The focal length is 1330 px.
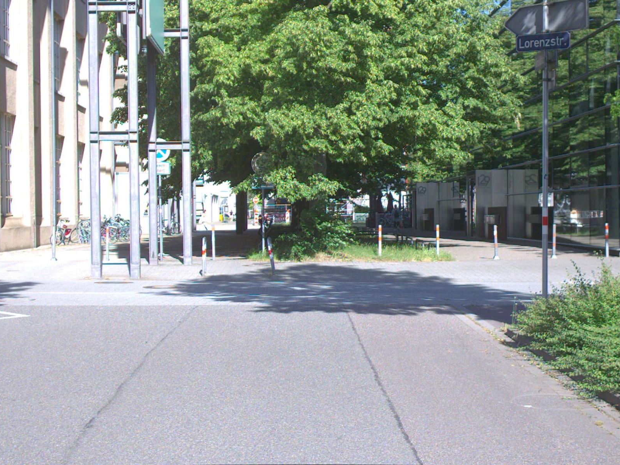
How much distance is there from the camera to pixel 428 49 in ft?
109

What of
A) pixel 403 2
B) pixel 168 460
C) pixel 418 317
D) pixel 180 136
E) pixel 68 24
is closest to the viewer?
pixel 168 460

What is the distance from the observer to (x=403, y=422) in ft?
30.2

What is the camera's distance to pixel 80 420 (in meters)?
9.42

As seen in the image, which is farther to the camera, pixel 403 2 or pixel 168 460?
pixel 403 2

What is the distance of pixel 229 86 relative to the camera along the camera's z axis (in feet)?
110

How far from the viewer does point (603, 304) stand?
12.0 metres

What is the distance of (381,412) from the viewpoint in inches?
382

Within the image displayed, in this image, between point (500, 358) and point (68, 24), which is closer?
point (500, 358)

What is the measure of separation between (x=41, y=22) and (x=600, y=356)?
39304mm

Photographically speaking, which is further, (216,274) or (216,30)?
(216,30)

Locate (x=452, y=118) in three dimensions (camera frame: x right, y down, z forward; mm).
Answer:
(3818, -3051, 35711)

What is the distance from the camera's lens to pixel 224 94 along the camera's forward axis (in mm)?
36372

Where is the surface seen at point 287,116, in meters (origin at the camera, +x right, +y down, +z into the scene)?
(-0.54, -2.74, 31.59)

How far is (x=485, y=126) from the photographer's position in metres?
36.3

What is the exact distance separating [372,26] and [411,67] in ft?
8.59

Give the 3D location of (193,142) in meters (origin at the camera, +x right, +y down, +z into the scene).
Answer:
(-2.92, -2.25, 33.21)

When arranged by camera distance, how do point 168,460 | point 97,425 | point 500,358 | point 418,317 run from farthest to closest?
point 418,317 → point 500,358 → point 97,425 → point 168,460

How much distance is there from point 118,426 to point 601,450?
322cm

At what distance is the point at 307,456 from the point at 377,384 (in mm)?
2964

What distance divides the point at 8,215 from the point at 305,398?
3265cm

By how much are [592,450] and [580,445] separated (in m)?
0.11

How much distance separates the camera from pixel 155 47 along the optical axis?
35.9 m
